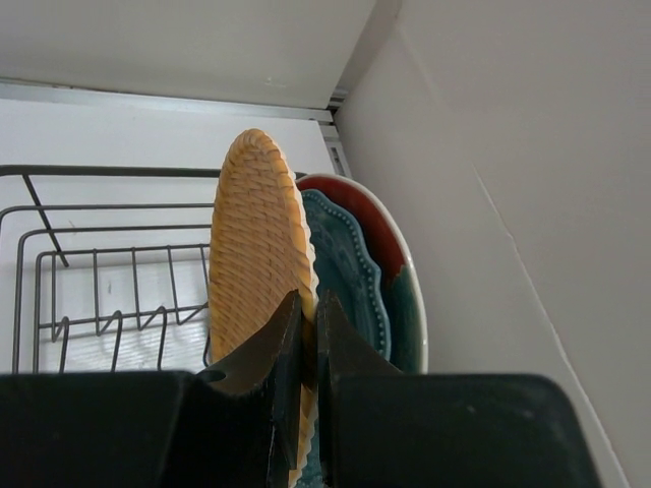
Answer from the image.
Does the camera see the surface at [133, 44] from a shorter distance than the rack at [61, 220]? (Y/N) N
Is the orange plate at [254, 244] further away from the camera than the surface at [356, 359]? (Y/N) Y
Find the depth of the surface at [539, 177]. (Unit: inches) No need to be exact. roughly 14in
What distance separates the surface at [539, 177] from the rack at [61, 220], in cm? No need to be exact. roughly 43cm
